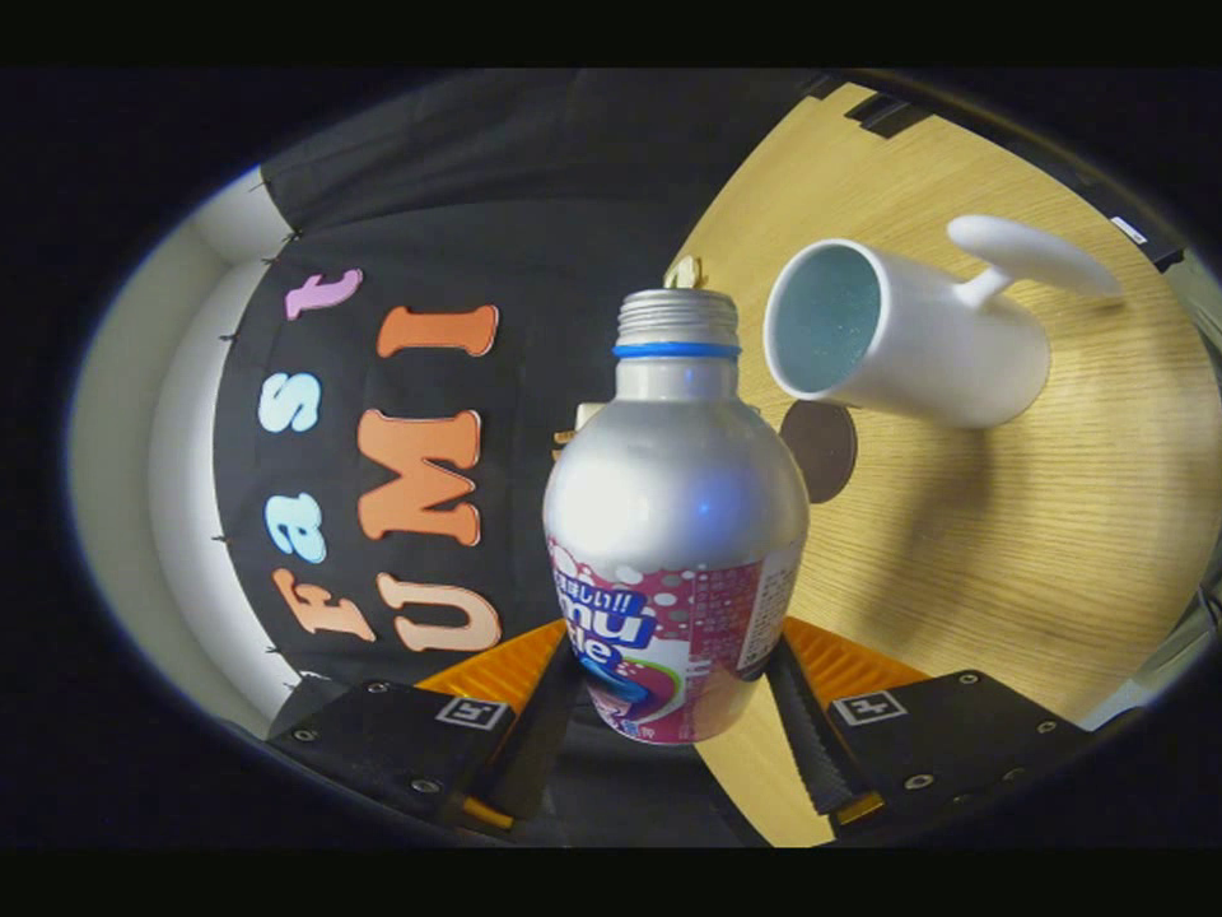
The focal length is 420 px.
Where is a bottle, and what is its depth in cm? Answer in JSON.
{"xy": [674, 513], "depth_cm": 8.4}
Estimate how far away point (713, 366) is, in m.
0.094
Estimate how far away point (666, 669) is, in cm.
9.8
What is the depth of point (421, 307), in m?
0.622
